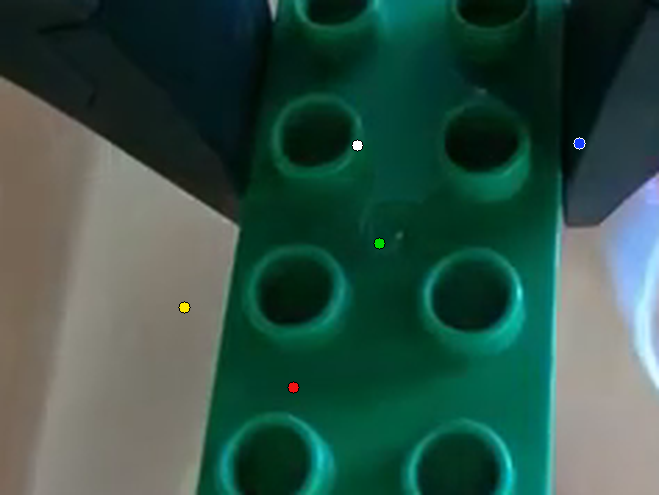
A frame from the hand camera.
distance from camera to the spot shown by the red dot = 8 cm
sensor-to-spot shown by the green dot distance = 9 cm
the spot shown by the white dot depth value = 9 cm
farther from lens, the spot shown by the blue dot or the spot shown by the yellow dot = The spot shown by the yellow dot
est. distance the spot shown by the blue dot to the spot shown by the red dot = 3 cm
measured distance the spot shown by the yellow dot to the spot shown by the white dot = 18 cm
